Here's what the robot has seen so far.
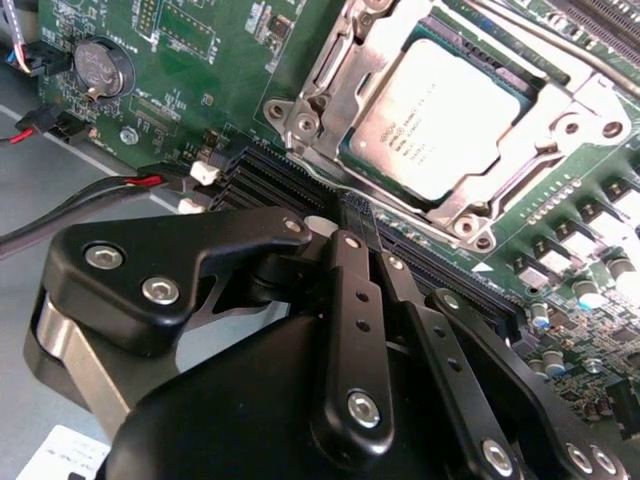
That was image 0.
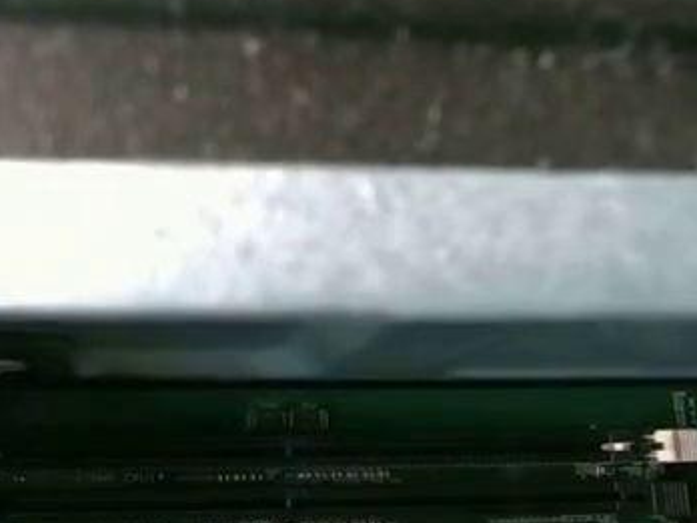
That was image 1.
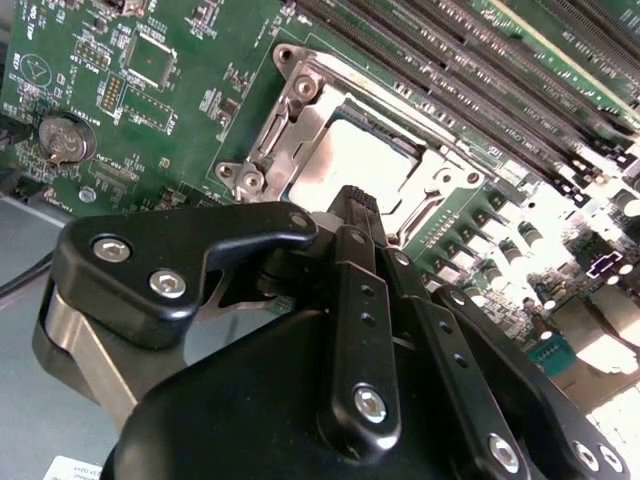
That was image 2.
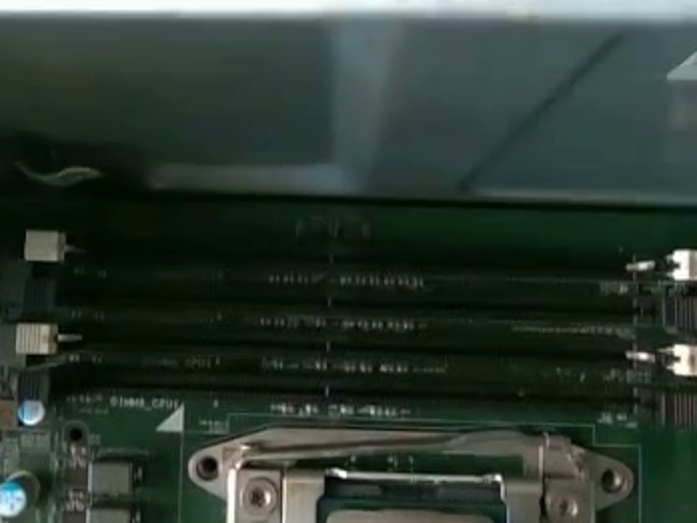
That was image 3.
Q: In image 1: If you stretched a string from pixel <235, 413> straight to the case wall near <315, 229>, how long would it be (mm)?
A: 148
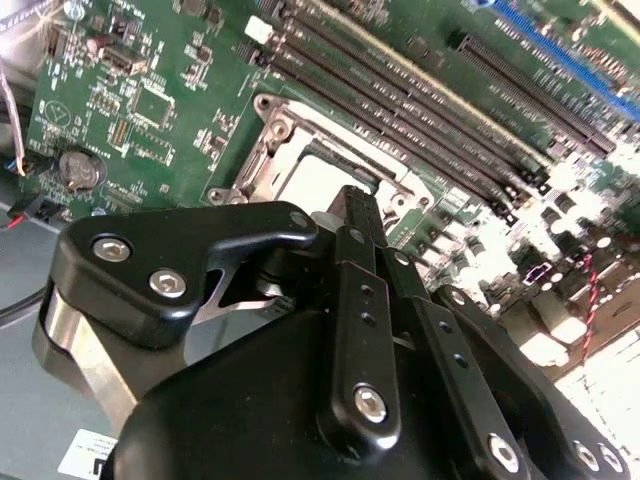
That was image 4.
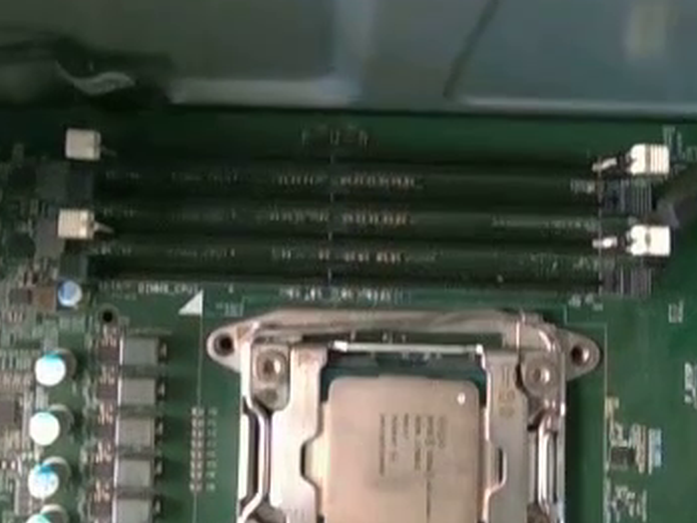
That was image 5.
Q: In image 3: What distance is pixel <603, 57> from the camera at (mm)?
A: 88
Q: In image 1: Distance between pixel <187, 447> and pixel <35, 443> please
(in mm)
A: 31
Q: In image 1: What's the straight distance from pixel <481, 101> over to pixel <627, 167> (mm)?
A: 6
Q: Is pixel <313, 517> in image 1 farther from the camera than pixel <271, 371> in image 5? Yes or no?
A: no
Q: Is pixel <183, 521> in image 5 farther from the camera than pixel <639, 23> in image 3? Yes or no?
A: yes
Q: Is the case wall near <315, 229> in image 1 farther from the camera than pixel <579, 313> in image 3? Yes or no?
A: no
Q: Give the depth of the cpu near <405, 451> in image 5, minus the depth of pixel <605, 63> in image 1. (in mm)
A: 173
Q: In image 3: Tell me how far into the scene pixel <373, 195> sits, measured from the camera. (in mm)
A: 190
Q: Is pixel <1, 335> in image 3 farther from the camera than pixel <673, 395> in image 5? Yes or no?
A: no
